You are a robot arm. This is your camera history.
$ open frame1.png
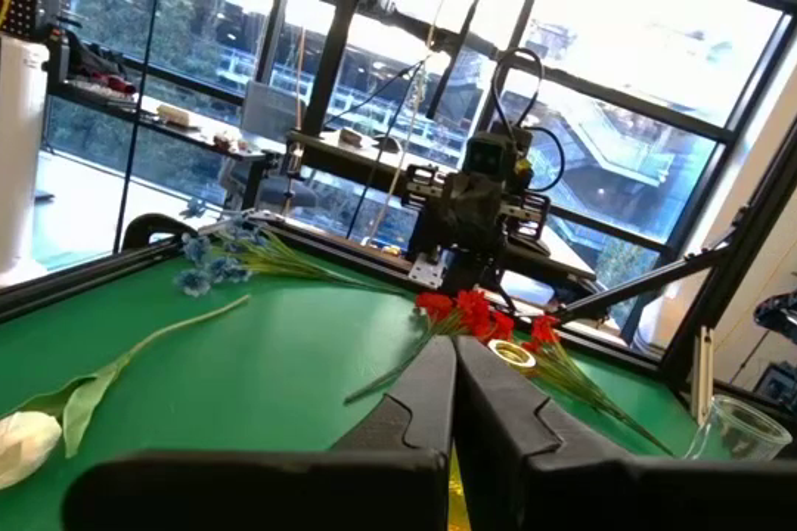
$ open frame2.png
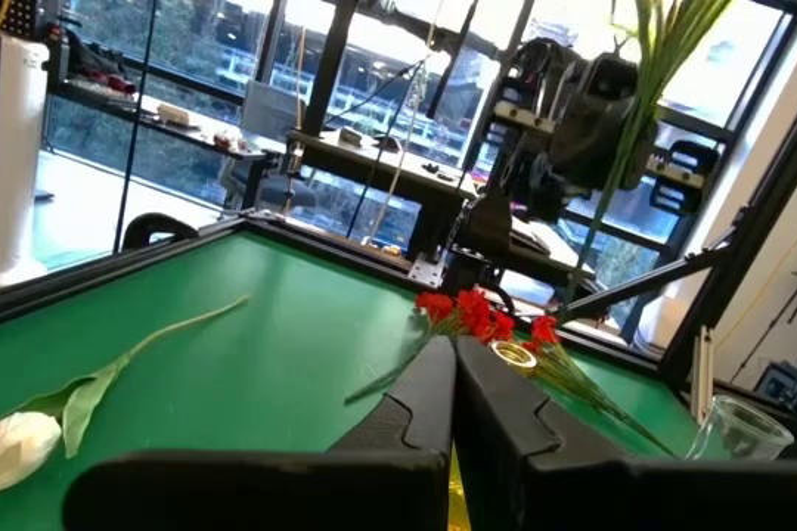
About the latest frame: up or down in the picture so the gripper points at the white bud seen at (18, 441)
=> down
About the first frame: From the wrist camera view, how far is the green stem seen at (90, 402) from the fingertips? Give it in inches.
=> 13.2 in
